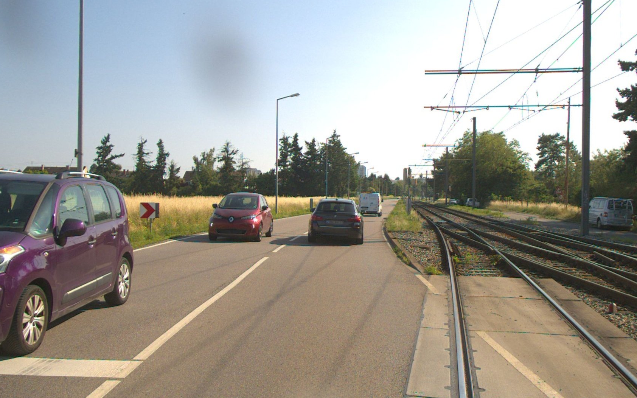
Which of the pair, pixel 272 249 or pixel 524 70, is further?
pixel 524 70

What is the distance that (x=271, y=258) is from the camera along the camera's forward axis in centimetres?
1475

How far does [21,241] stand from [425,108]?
2544 centimetres

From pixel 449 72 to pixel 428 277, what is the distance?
1959cm

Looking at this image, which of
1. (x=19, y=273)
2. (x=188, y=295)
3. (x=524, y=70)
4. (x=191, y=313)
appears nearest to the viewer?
(x=19, y=273)

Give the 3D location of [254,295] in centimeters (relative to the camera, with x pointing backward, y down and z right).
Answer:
(-922, 138, -96)

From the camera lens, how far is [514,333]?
22.7ft

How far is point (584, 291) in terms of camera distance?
11502mm

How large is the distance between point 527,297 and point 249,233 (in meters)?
12.2

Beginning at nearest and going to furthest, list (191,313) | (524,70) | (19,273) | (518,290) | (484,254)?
(19,273)
(191,313)
(518,290)
(484,254)
(524,70)

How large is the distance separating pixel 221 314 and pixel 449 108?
23.8 meters

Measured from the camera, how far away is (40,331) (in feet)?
20.6

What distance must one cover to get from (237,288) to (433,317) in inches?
137

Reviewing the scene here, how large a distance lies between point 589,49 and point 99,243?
27.2 m

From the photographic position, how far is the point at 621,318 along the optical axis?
789cm

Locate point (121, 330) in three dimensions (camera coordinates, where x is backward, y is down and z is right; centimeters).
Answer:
(-666, 135, -212)

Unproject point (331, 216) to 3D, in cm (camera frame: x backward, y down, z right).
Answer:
(-1929, 54, 42)

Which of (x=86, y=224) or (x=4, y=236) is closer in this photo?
(x=4, y=236)

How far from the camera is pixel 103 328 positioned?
6.72 meters

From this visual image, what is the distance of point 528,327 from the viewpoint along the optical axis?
7238mm

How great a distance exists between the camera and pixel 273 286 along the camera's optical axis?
10.3m

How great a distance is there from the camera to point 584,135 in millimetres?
28637

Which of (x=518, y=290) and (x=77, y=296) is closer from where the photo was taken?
(x=77, y=296)
